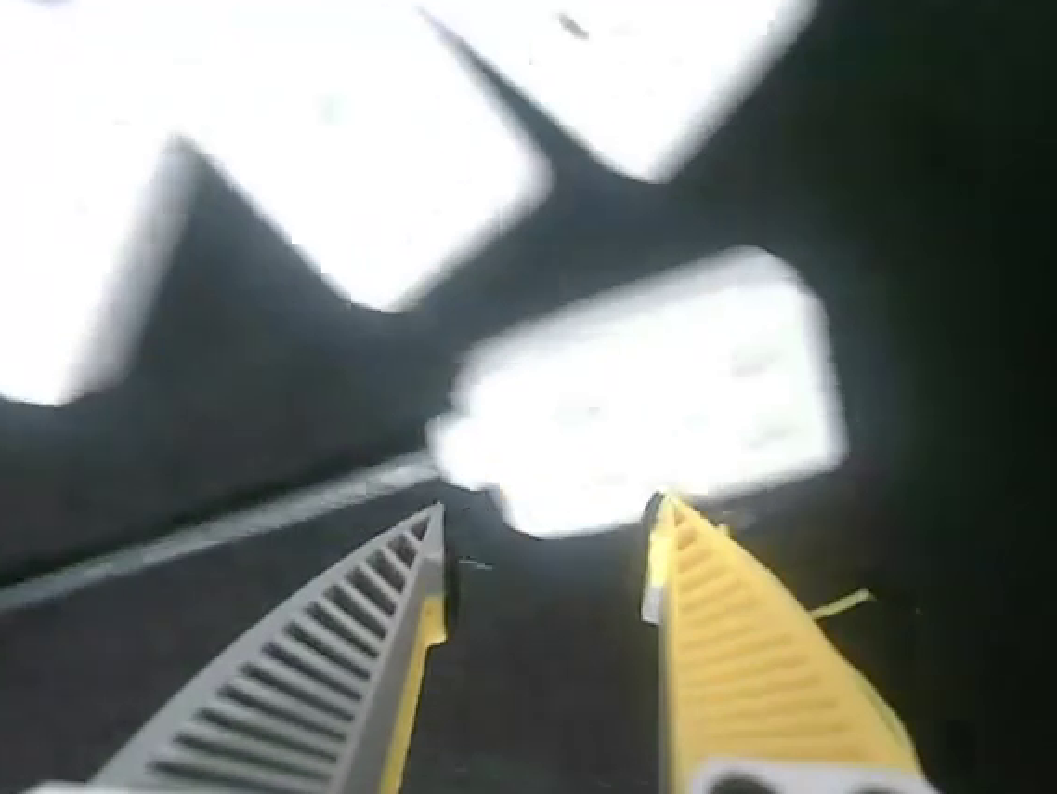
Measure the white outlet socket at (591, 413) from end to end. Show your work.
Actual span: about 6.6 cm
Opposite edges: (435, 458), (828, 346)
Apparent span = sqrt((828 - 435)^2 + (458 - 346)^2) = 409 px
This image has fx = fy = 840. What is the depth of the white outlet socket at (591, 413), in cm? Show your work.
Depth = focal length * actual span / apparent span = 840 * 6.6 / 409 = 13.6 cm
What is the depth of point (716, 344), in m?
0.134
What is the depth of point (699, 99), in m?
0.105
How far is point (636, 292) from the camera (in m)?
0.132
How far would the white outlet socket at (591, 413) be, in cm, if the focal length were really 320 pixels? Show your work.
Depth = focal length * actual span / apparent span = 320 * 6.6 / 409 = 5.2 cm
